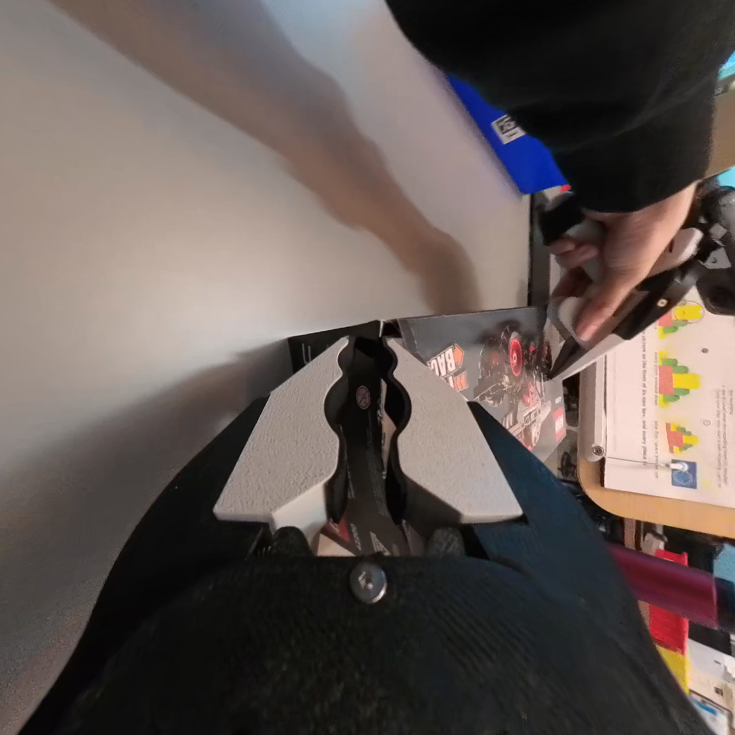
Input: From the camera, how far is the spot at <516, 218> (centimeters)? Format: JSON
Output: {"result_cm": 48.6}
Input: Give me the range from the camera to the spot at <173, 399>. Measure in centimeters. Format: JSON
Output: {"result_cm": 15.8}
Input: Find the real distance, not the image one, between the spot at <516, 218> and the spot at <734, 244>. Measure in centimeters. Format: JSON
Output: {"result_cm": 28.5}
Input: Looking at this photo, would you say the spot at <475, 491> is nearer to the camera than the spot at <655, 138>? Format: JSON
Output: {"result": true}
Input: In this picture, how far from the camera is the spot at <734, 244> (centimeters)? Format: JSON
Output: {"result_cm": 24.3}
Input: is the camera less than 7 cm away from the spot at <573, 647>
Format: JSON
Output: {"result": true}
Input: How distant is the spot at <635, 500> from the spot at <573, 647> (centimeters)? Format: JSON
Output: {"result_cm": 46.3}
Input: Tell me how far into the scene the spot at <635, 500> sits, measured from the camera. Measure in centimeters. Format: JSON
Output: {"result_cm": 37.5}
